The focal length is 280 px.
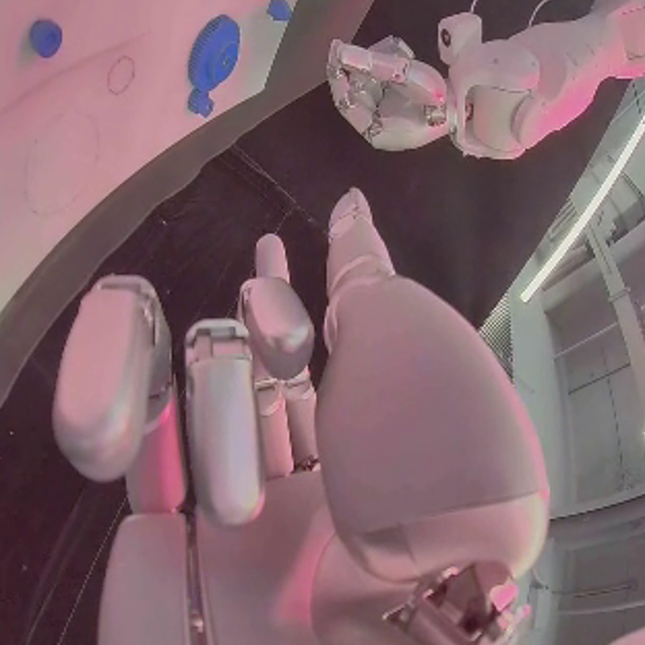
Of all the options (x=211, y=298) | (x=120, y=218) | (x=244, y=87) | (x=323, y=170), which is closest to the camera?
(x=120, y=218)

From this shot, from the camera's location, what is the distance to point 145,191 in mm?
255

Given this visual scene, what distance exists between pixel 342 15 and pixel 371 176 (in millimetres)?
603

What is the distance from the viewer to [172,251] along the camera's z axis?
0.761 metres

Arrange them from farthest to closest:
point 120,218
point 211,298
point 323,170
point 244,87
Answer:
point 323,170, point 211,298, point 244,87, point 120,218

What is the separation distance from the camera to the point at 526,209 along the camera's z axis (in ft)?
3.183

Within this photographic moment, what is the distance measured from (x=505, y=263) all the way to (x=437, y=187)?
0.468 m

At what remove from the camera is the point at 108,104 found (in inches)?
5.51

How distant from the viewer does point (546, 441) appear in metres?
1.669

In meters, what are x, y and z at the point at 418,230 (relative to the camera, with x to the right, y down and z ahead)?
(0.394, -0.302, 1.076)

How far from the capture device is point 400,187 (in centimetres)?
99.8

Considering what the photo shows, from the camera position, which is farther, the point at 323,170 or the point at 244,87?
the point at 323,170

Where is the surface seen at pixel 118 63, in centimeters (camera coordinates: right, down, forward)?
(-14.0, -13.5, 12.6)

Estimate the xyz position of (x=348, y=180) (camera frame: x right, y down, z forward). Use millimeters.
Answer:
(96, -432, 1004)

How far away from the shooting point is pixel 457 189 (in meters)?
0.971

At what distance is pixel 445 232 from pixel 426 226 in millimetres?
87

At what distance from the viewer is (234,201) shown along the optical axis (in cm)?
89.6

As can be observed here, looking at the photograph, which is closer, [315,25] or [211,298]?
[315,25]

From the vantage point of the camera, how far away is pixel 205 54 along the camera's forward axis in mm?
183

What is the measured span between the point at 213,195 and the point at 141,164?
0.701 m

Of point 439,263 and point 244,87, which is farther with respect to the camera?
point 439,263

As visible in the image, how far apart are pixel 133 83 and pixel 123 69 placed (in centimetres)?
1.8

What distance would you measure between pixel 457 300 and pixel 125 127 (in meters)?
1.326
